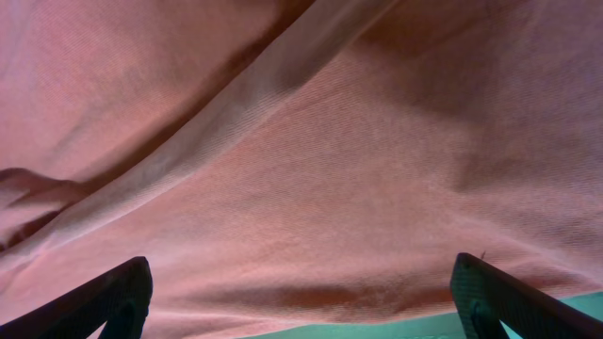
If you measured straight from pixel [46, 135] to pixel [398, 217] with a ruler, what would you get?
about 7.5 inches
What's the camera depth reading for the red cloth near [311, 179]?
about 5.5 inches
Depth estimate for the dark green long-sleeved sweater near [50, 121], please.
I can't see the dark green long-sleeved sweater here.
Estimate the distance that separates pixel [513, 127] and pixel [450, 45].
about 1.5 inches
